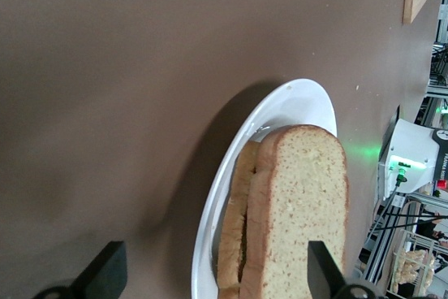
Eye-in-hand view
Which side of the photo is the bread at column 298, row 194 on, left or right?
Answer: right
From the camera's perspective, should a hand pushing the bread at column 298, row 194 sideways toward the gripper start on its left or right side?
Answer: right
